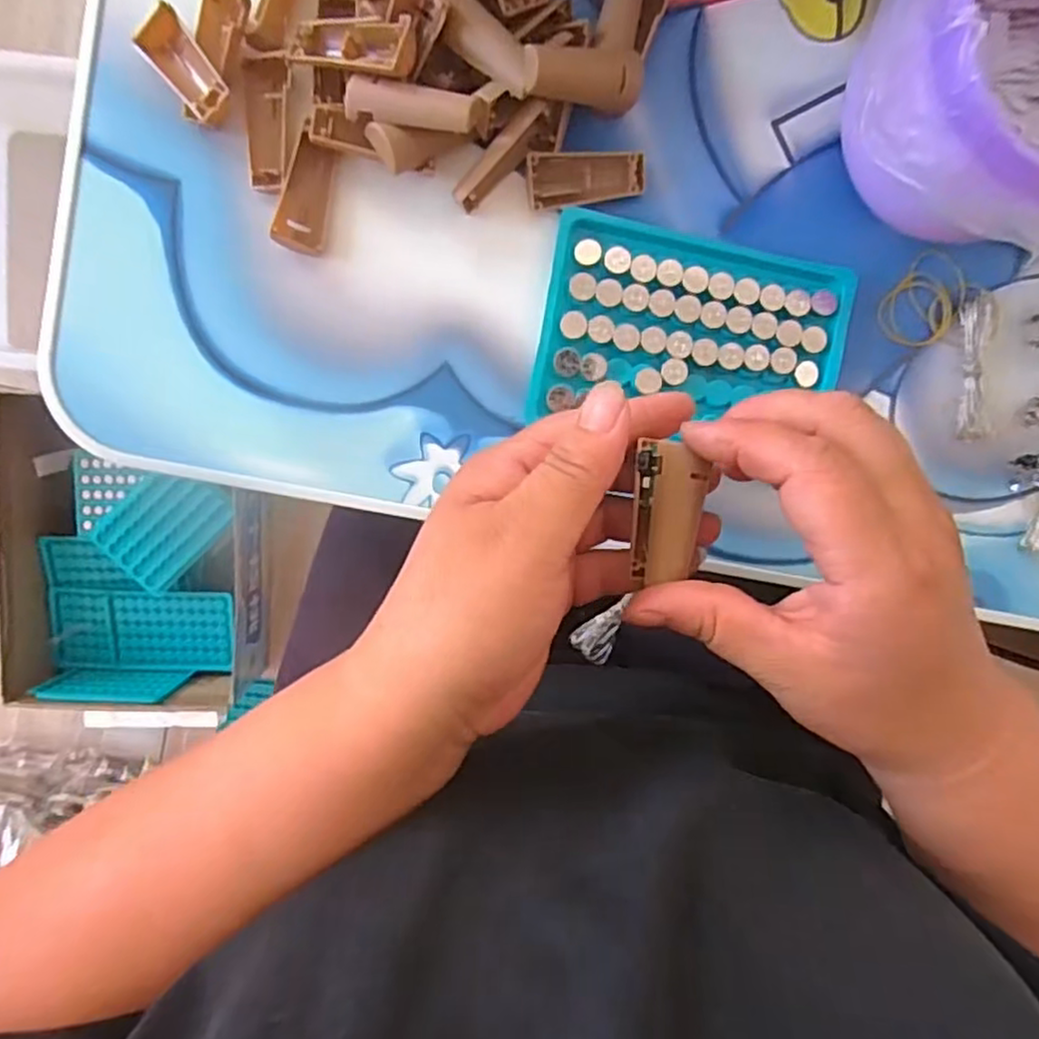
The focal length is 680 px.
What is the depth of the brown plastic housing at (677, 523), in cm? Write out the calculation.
Endpoints: (668, 439), (661, 584)
Real size: about 4.9 cm
Apparent size = sqrt((668 - 661)^2 + (584 - 439)^2) = 145 px
Distance from the camera = focal length * real size / apparent size = 680 * 4.9 / 145 = 23.0 cm
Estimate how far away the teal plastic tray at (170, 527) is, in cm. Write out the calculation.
Endpoints: (223, 488), (133, 581)
Real size: about 13.4 cm
Apparent size = sqrt((223 - 133)^2 + (581 - 488)^2) = 129 px
Distance from the camera = focal length * real size / apparent size = 680 * 13.4 / 129 = 70.6 cm
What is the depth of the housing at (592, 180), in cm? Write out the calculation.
Endpoints: (526, 180), (644, 180)
Real size: about 4.9 cm
Apparent size = 644 - 526 = 118 px
Distance from the camera = focal length * real size / apparent size = 680 * 4.9 / 118 = 28.2 cm
